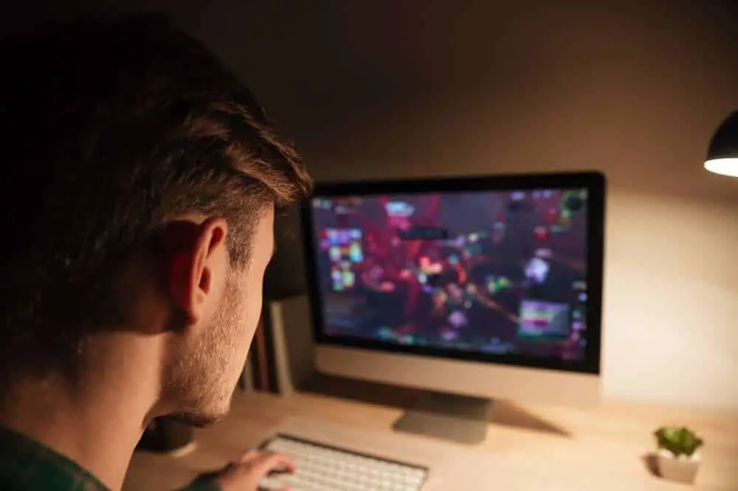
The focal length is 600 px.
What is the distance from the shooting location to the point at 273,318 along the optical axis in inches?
57.6

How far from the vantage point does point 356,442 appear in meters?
1.19

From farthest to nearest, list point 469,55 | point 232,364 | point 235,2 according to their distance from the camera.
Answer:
1. point 235,2
2. point 469,55
3. point 232,364

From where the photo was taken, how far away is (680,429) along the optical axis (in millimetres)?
1070

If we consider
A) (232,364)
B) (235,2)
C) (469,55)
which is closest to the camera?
(232,364)

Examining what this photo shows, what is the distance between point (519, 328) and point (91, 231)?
85cm

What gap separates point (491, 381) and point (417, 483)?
0.92ft

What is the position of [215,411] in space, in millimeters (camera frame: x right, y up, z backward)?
(-189, -205, -737)

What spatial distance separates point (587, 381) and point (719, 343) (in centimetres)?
36

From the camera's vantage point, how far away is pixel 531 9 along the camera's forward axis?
128cm

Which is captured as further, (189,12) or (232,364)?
(189,12)

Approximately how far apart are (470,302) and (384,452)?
338 mm

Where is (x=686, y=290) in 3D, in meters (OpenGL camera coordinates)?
(0.68, -0.10, -1.27)

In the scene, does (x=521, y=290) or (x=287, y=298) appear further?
(x=287, y=298)

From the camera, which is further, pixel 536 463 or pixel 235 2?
pixel 235 2

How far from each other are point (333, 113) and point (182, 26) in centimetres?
58

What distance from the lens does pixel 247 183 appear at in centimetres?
67

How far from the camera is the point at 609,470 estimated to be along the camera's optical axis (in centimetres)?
108

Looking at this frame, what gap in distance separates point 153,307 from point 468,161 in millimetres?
981

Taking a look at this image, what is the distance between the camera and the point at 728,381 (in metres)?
1.27

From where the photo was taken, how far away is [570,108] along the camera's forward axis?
1294 mm

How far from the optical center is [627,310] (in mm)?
1331

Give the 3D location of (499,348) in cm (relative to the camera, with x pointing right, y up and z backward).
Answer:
(26, -21, -120)
